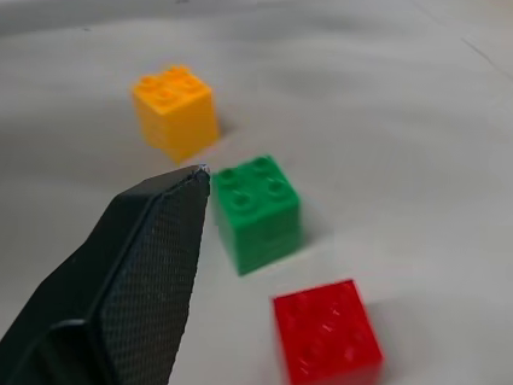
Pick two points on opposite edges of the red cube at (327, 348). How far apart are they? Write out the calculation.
True size: about 3.1 cm
Opposite edges: (281, 360), (376, 336)
Apparent size = sqrt((376 - 281)^2 + (360 - 336)^2) = 98 px
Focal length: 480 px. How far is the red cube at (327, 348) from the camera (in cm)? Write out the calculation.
Distance = focal length * true size / apparent size = 480 * 3.1 / 98 = 15.2 cm
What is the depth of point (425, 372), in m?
0.17
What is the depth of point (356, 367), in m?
0.15
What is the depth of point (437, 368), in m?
0.17
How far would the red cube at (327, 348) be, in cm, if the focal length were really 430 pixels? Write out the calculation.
Distance = focal length * true size / apparent size = 430 * 3.1 / 98 = 13.6 cm
